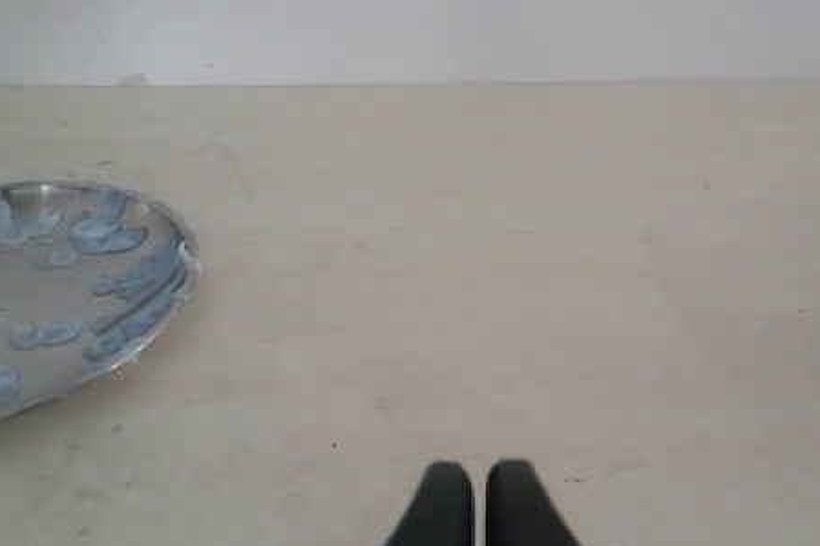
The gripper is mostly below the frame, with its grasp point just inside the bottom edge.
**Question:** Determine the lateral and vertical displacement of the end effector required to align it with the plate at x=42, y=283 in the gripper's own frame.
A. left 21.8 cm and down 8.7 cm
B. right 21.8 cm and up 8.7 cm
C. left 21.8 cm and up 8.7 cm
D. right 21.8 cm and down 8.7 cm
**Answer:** A

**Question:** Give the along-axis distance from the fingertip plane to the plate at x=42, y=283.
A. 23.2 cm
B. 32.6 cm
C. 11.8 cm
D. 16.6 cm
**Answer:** B

